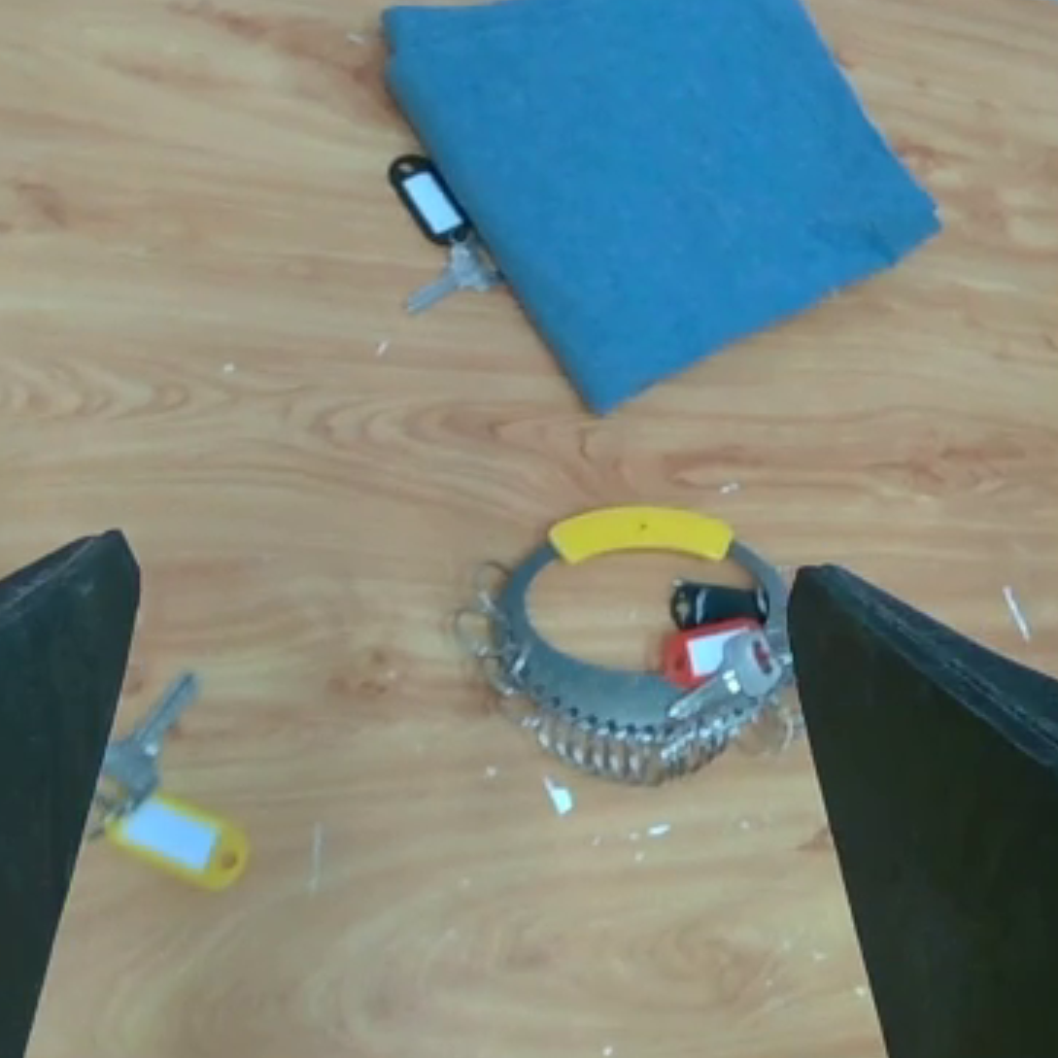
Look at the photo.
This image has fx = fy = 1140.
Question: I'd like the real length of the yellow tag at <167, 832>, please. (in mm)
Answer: 42 millimetres

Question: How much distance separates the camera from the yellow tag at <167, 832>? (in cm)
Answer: 37.6 centimetres

